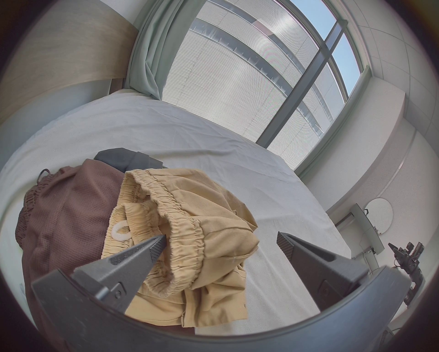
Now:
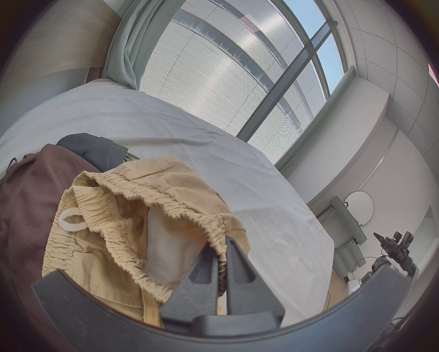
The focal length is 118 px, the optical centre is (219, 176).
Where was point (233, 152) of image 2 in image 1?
[254, 160]
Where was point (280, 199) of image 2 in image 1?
[300, 207]
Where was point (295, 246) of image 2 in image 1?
hidden
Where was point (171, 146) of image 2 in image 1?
[198, 157]
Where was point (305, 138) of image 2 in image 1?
[325, 143]
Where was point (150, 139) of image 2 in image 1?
[180, 151]
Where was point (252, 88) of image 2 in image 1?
[269, 91]
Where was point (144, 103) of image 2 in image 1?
[169, 113]
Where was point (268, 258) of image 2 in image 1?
[287, 264]
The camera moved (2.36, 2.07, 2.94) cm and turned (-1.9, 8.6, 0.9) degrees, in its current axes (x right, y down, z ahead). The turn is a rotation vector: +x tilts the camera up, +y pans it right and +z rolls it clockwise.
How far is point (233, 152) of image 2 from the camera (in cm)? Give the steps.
Same point in image 1: (254, 160)
Lens distortion: small
Corrected for the turn = (254, 160) rotated by (1.9, -8.6, -0.9) degrees = (235, 156)
Shift in y = 156 - 152 = 4 px, too small to triangulate
Depth by eye ≈ 76.1 cm
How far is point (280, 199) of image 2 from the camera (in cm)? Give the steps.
Same point in image 1: (300, 207)
Lens distortion: too large to triangulate
Depth by eye ≈ 63.5 cm
